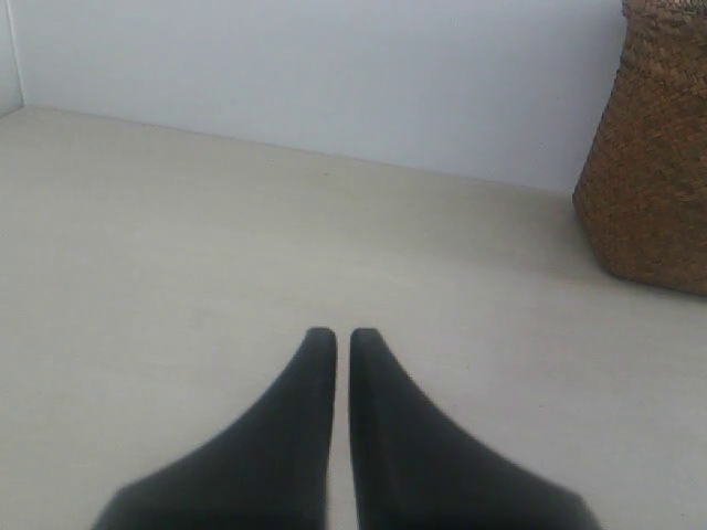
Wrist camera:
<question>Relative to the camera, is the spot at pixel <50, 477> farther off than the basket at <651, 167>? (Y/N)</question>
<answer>N</answer>
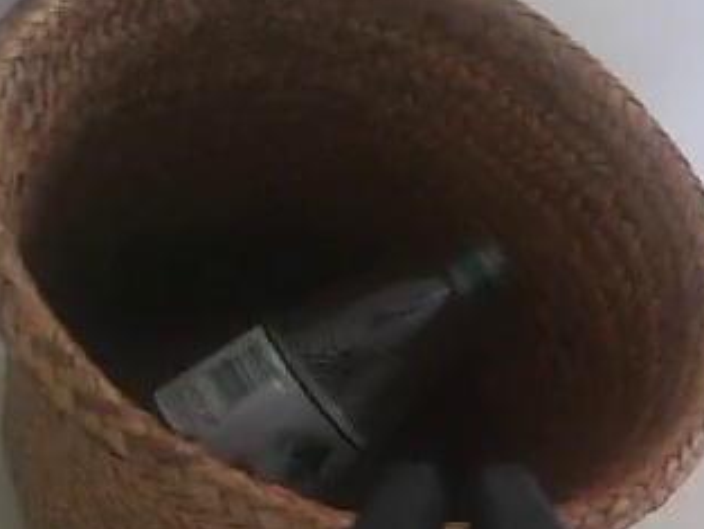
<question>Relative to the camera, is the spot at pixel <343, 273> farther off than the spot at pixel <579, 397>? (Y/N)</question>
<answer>Y</answer>
